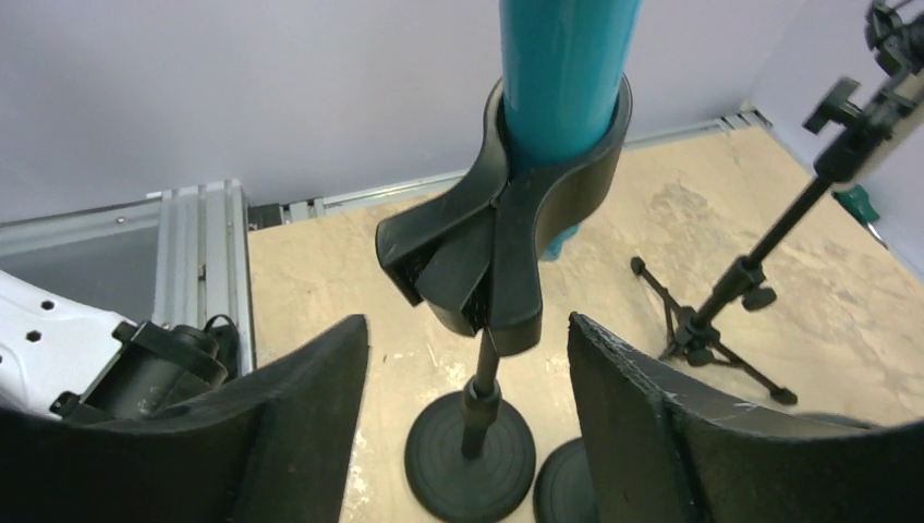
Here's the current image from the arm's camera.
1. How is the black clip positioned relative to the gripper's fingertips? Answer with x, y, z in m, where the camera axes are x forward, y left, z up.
(-0.001, 0.001, 0.033)
